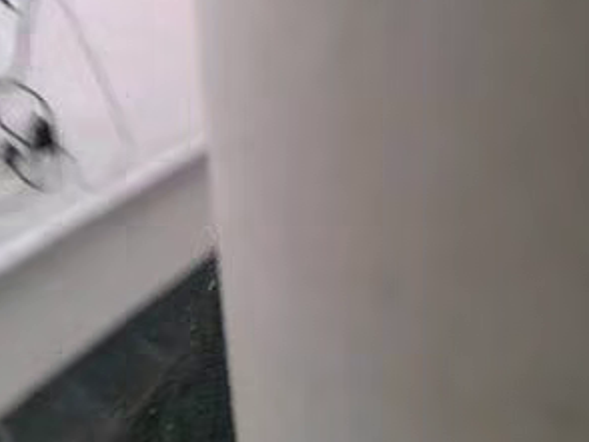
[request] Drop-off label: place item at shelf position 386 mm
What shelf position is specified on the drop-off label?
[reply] The specified shelf position is 386 mm.
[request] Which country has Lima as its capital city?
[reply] Peru has Lima as its capital city.
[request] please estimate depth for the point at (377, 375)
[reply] About 5.6cm.
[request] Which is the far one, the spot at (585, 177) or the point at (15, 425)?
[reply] The point at (15, 425).
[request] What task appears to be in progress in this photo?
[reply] No particular task can be made out, as a blurry, pale surface blocks much of the view.
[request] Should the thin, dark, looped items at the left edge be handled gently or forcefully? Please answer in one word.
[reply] Gently
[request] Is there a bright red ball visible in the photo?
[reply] No, there is not.
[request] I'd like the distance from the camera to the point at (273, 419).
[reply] About 6.5cm.
